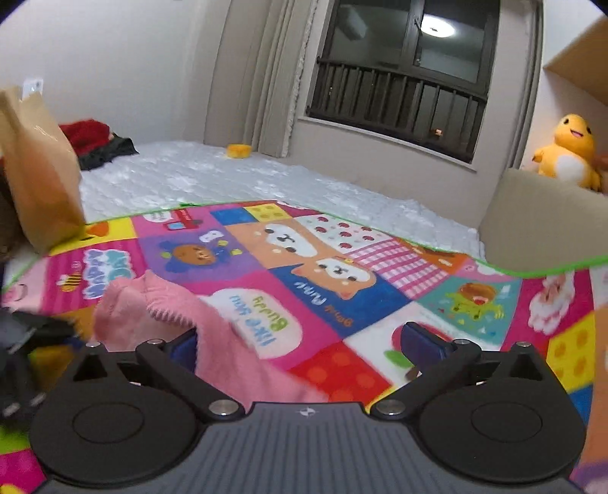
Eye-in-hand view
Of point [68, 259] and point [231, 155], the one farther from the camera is point [231, 155].
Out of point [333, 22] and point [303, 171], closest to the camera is point [303, 171].
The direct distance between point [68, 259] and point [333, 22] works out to 2.48 meters.
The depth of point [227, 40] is 1.64 meters.
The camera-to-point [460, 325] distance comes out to 0.45 meters.
